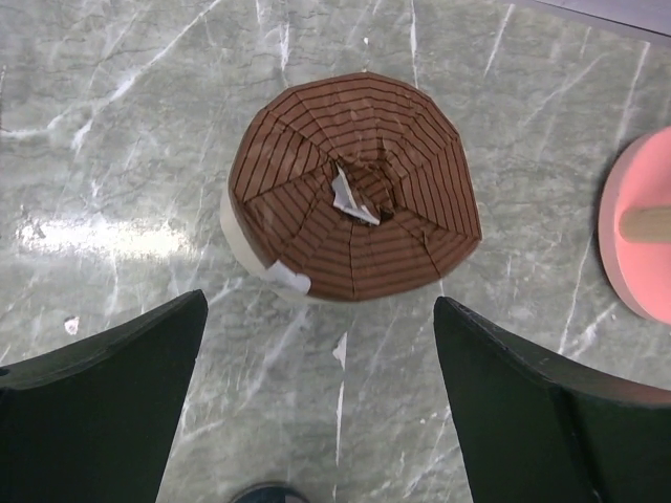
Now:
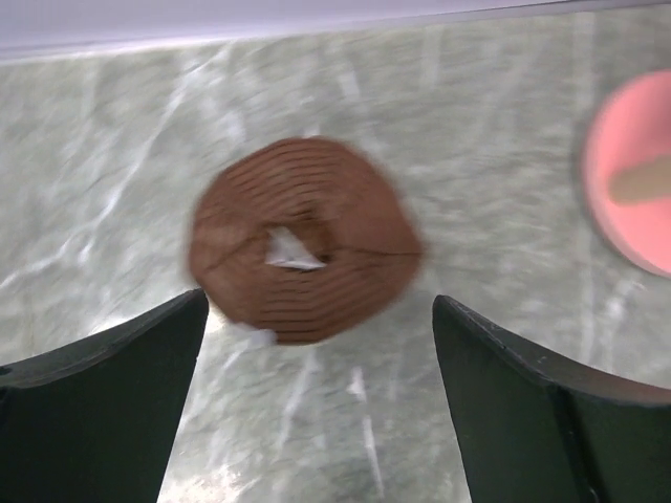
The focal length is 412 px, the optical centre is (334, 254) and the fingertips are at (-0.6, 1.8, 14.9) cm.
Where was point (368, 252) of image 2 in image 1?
[426, 221]
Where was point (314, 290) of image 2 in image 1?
[362, 247]
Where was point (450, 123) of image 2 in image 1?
[496, 112]
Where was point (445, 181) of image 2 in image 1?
[475, 170]
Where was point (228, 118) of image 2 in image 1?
[276, 32]
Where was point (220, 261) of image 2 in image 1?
[272, 186]
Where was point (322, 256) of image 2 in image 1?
[380, 212]
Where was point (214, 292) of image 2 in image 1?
[256, 221]
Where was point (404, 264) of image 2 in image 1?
[458, 244]
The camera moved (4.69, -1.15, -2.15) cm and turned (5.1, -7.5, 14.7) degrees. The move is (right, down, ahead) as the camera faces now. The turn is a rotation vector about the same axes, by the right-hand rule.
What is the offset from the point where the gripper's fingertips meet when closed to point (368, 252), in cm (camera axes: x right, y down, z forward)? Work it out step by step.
Match in image 1: (426, 221)
Lens distortion: small
Without the rotation = (426, 221) rotated by (-5.1, 7.5, -14.7) degrees = (476, 227)
Shift in x = 476 - 368 = 108 px
Pixels from centre = 476 - 334 = 142 px
Depth = (focal length * move right - pixels from centre * move ahead) / shift = (412 * 4.69 - 142 * (-2.15)) / 108 = (1932.28 - (-305.3)) / 108 = 2237.58 / 108 = 20.7 cm
Right of the camera = (x - centre x) * depth / focal length = (368 - 334) * 20.7 / 412 = 1.7 cm
Down from the camera = (y - centre y) * depth / focal length = (252 - 254) * 20.7 / 412 = -0.1 cm
Offset = (right, down, depth) - fingertips = (1.7, -0.1, 20.7) - (-0.6, 1.8, 14.9) = (2.3, -1.9, 5.8) cm
Is that point where the fingertips would close? no
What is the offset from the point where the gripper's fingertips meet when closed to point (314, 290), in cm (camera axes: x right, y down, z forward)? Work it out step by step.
Match in image 1: (362, 247)
Lens distortion: small
Without the rotation = (362, 247) rotated by (-5.1, 7.5, -14.7) degrees = (418, 270)
Shift in x = 418 - 314 = 104 px
Pixels from centre = 418 - 334 = 84 px
Depth = (focal length * move right - pixels from centre * move ahead) / shift = (412 * 4.69 - 84 * (-2.15)) / 104 = (1932.28 - (-180.6)) / 104 = 2112.88 / 104 = 20.3 cm
Right of the camera = (x - centre x) * depth / focal length = (314 - 334) * 20.3 / 412 = -1.0 cm
Down from the camera = (y - centre y) * depth / focal length = (290 - 254) * 20.3 / 412 = 1.8 cm
Offset = (right, down, depth) - fingertips = (-1.0, 1.8, 20.3) - (-0.6, 1.8, 14.9) = (-0.4, 0.0, 5.4) cm
Is that point where the fingertips would close? no
